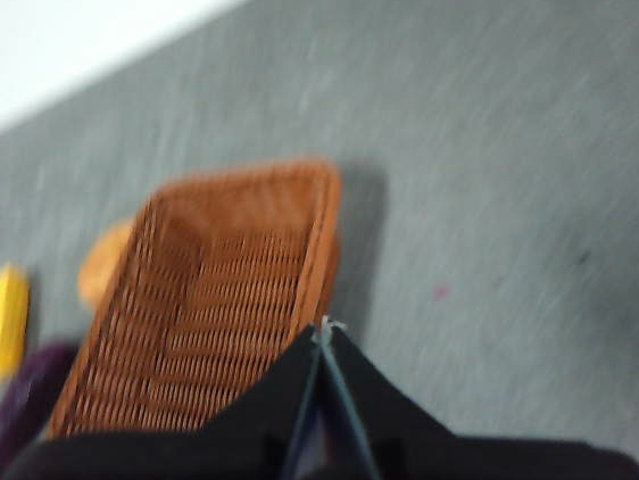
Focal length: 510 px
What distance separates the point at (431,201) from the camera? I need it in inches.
14.9 inches
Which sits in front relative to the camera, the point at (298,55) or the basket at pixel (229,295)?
the basket at pixel (229,295)
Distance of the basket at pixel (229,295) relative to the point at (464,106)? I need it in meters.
0.239 meters
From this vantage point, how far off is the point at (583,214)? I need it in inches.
12.7 inches
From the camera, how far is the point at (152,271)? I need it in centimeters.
40.5 centimeters
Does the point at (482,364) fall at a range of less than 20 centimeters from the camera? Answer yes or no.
no
